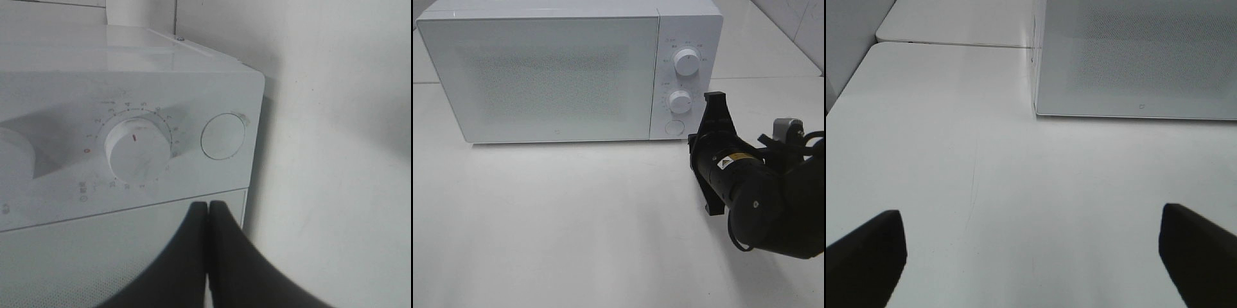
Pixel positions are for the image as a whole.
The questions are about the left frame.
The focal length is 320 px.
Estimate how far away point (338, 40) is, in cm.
18.6
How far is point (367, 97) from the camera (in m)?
0.171
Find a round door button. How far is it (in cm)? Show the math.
Location: (223, 136)
Opposite edges: (223, 113), (223, 159)
Apparent span = 159 - 113 = 46 px
True span ≈ 3.4 cm
Distance from the camera = focal length * true span / apparent span = 320 * 3.4 / 46 = 23.7 cm
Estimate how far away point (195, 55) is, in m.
0.261
